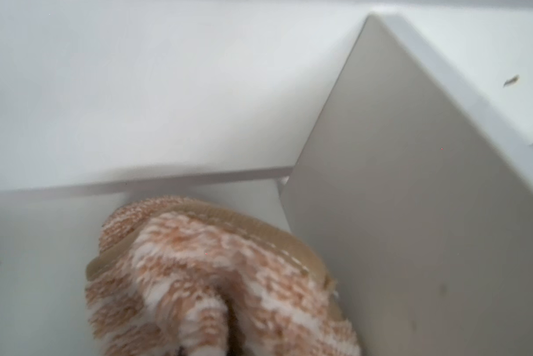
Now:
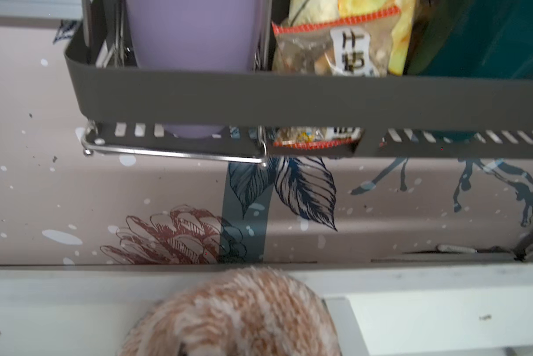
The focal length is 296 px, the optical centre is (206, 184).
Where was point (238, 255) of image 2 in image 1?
hidden
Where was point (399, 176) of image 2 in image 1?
hidden
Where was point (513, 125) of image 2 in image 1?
out of view
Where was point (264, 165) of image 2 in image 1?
hidden
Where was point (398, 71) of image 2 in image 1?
out of view
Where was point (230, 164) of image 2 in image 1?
hidden
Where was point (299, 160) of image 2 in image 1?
hidden
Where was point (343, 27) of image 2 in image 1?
out of view
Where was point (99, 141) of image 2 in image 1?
out of view
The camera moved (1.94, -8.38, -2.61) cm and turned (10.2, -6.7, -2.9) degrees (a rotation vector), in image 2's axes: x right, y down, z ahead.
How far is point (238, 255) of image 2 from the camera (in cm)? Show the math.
Same point in image 1: hidden, so can't triangulate
Depth by eye: about 57.1 cm
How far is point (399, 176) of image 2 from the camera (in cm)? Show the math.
Same point in image 1: hidden, so can't triangulate
Depth by eye: about 49.6 cm
